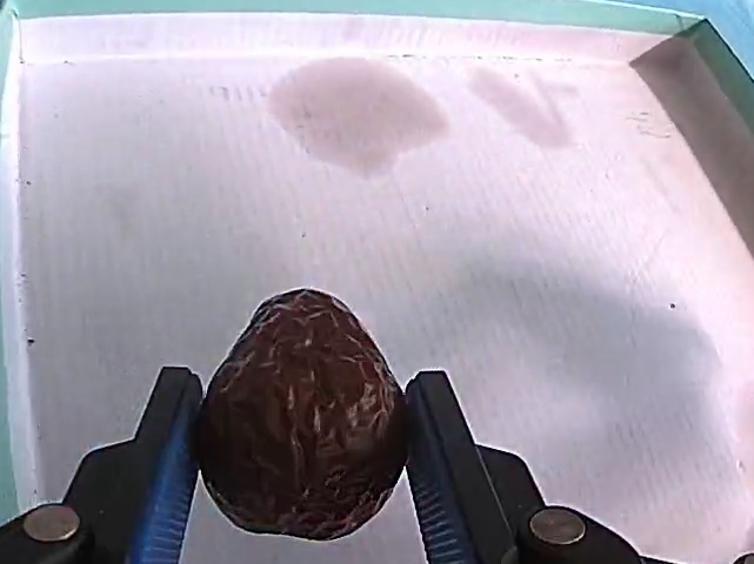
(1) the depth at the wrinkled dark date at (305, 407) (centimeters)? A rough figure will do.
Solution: ~11 cm
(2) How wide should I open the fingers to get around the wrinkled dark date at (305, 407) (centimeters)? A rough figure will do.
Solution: ~3 cm
